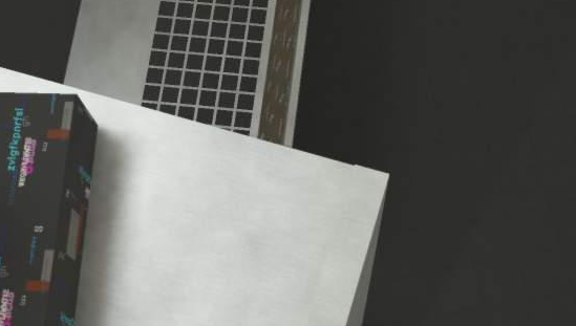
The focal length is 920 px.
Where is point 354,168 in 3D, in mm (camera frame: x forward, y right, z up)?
(429, 31, -2)

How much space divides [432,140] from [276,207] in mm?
500

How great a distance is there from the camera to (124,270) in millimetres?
419

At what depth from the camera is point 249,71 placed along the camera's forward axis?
92.1 cm

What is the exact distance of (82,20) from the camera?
949 millimetres

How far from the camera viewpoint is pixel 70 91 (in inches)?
17.69

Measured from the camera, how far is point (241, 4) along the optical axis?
946 mm

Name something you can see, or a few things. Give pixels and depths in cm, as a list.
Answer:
- laptop (199, 19): 94.4 cm

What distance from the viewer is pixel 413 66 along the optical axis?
92.8 centimetres

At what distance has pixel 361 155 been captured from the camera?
2.954 feet

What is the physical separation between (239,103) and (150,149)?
0.476 m

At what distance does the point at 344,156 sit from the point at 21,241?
544 millimetres

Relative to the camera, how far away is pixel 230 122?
90.4 cm

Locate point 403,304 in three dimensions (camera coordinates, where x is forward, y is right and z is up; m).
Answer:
(0.852, 0.107, -0.131)

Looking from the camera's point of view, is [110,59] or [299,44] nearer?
[299,44]
